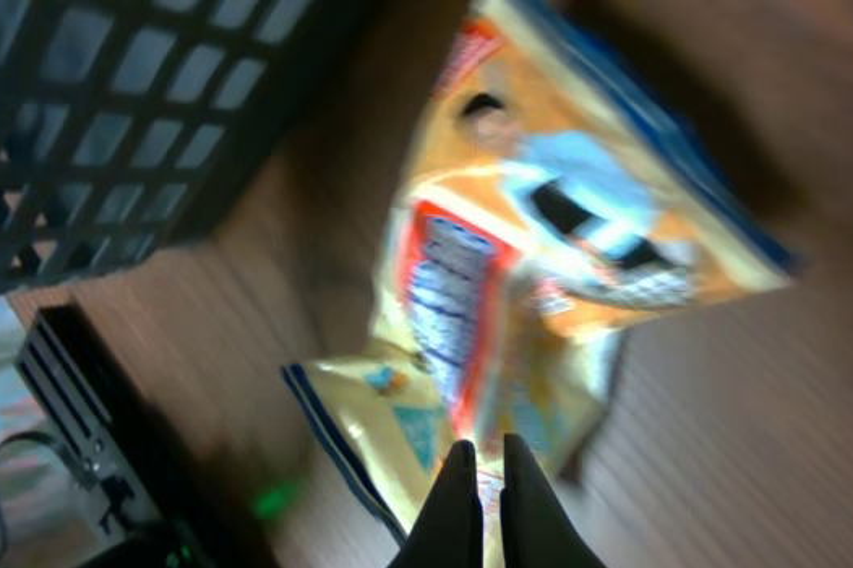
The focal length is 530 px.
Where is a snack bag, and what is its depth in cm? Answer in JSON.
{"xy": [570, 228], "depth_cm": 16.6}
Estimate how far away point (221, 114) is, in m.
0.23
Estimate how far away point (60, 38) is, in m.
0.15
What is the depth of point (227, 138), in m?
0.25
